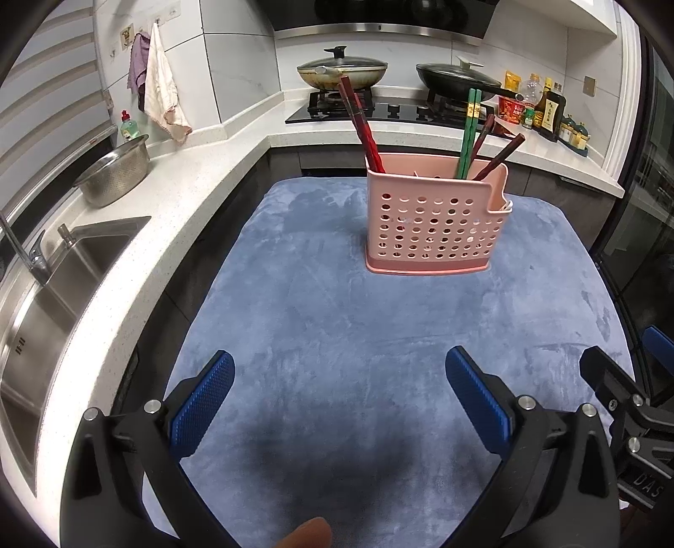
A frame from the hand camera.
1. Say the depth of the spot at column 369, row 65. Report lengths in cm.
63.0
2. Given 68 centimetres, is the spot at column 195, row 335 nearer the camera than that?
yes
3. Depth check: is the spot at column 545, row 275 in front of the spot at column 288, row 55 from the camera's point of view?
yes
4. Could you check if the spot at column 308, row 481 is closer to the camera than 10 centimetres?
no
